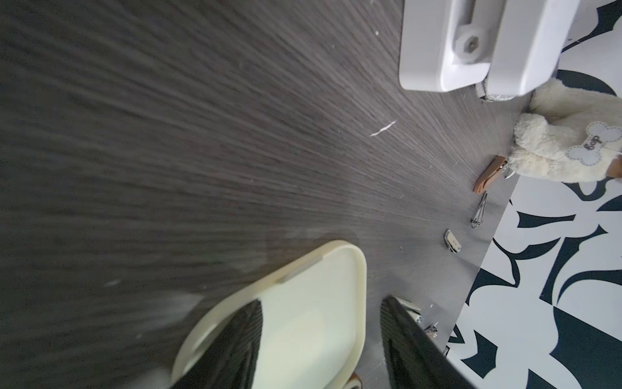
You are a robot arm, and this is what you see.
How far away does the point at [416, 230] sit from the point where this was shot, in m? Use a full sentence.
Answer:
The distance from the camera to the point at [416, 230] is 0.202 m.
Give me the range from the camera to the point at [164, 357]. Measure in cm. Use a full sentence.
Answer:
The estimated depth of the point at [164, 357] from the camera is 7.8 cm.
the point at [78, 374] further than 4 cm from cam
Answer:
yep
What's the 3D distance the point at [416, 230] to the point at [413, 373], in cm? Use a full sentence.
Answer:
Measured point to point, the point at [416, 230] and the point at [413, 373] are 15.2 cm apart.
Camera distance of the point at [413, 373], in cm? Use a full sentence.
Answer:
Along the camera's viewing axis, the point at [413, 373] is 6.5 cm out.
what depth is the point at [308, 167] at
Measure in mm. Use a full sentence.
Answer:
From where the picture was taken, the point at [308, 167] is about 95 mm away.
